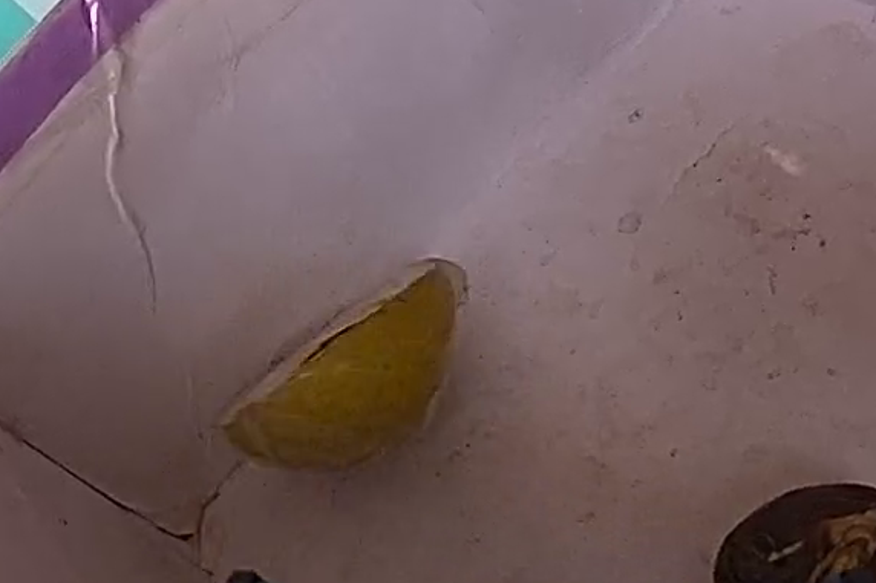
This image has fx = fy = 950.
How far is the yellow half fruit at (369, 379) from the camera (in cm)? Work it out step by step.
Actual size ≈ 5.5 cm
Edge pixels: (259, 462), (459, 313)
Size in pixels = √((459 - 259)² + (462 - 313)²) = 249 px
Distance from the camera = focal length × actual size / size in pixels = 950 × 5.5 / 249 = 21.0 cm
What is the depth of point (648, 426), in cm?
21.0
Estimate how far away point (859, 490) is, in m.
0.169
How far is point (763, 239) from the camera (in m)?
0.226
